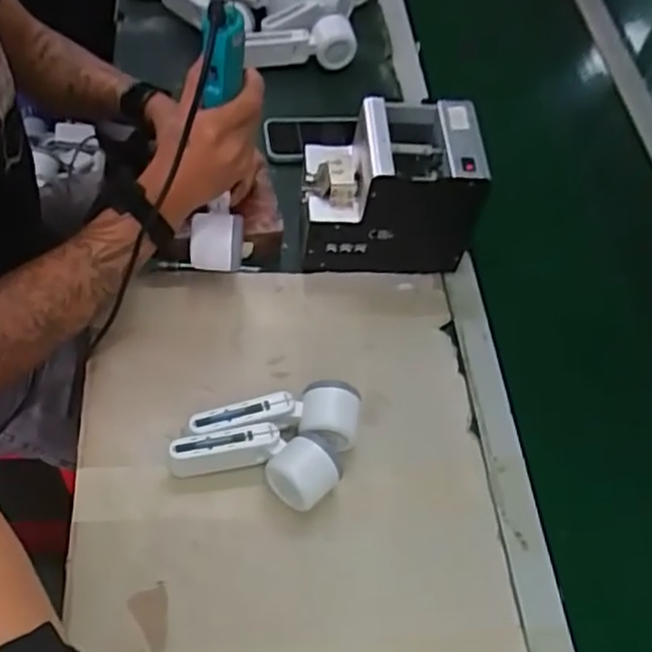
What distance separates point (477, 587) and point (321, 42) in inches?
28.53

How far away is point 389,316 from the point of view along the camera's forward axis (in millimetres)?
794

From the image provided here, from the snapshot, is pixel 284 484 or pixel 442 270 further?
pixel 442 270

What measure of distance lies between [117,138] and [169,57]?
0.210m

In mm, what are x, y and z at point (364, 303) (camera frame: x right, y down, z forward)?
(42, -22, 799)

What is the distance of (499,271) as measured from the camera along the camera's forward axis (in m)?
1.425

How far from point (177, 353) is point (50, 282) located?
0.513 ft

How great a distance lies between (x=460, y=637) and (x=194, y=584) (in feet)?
0.787

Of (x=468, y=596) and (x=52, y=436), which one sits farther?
(x=52, y=436)

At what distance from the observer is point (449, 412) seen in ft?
2.378

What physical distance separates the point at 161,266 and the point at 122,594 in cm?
36.7

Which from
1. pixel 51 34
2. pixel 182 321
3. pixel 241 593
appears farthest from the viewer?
pixel 51 34

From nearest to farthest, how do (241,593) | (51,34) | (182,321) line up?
(241,593) → (182,321) → (51,34)

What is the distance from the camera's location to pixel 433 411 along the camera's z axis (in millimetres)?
723

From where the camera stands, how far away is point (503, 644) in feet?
1.948

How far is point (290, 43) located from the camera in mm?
989

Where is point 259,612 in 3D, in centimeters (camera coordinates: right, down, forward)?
(-5.9, 25.5, 59.2)

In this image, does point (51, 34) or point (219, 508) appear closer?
point (219, 508)

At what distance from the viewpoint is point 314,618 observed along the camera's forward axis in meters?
0.595

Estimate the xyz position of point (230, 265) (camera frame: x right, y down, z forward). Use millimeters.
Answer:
(-103, -61, 750)

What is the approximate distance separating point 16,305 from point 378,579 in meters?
0.408

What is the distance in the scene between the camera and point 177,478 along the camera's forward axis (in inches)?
25.49

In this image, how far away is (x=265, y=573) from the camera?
0.611 metres
